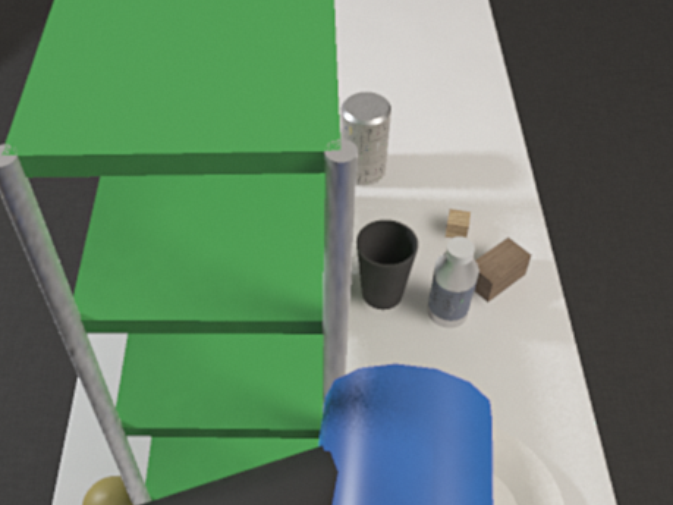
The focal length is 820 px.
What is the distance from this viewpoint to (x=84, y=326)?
494mm

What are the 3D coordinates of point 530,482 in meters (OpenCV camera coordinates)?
(0.199, 0.237, 0.882)

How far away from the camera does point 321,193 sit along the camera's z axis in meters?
0.558

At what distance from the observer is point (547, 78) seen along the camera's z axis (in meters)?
2.269

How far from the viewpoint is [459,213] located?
1095 millimetres

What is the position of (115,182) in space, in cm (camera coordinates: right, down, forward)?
(-15.5, -4.9, 56.1)

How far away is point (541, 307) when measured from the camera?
1037 mm

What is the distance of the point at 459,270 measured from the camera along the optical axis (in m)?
0.940

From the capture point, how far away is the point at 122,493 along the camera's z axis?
2.640 feet

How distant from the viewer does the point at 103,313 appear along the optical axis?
1.614 ft

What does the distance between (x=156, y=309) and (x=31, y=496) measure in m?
1.176

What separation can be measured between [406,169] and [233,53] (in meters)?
0.769

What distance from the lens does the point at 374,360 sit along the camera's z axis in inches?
38.72

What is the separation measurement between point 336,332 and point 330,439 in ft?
0.299

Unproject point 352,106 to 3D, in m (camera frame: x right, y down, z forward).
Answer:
(0.021, -0.193, 1.084)
